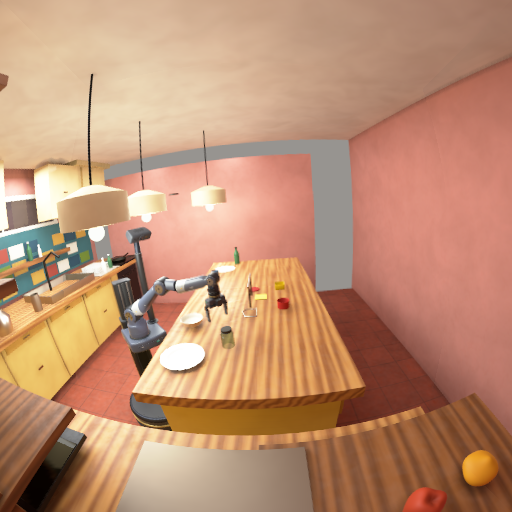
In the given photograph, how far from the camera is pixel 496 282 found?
1111mm

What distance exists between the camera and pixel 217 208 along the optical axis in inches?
153.28

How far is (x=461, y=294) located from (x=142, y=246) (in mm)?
4525

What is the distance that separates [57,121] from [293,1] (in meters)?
2.031

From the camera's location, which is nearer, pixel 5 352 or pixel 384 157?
pixel 5 352

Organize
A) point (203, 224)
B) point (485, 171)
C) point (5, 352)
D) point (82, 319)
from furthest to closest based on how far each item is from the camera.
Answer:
point (203, 224), point (82, 319), point (5, 352), point (485, 171)

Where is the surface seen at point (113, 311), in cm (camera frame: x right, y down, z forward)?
(-213.8, 83.3, 321.2)

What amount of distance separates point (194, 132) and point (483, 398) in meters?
4.073

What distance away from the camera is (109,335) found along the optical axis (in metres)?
3.012

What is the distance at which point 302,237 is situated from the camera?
3982mm

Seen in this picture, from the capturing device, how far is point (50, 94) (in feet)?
3.226

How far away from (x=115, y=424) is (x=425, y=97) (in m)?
3.134

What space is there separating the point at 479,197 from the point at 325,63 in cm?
144.2

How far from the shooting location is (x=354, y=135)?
11.109 feet

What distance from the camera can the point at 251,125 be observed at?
281.2cm

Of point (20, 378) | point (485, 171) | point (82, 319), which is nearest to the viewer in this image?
point (485, 171)

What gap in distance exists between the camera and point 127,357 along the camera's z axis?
8.713ft

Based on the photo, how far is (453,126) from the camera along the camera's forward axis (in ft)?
4.345

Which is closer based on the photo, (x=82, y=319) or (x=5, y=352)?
(x=5, y=352)

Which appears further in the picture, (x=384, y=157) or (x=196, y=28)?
(x=384, y=157)

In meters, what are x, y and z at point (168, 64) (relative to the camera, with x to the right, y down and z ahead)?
(-0.543, -1.189, 1.139)

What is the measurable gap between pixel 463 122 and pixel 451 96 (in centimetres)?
25.9

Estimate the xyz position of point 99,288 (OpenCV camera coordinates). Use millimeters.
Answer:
(-2154, 447, 2905)
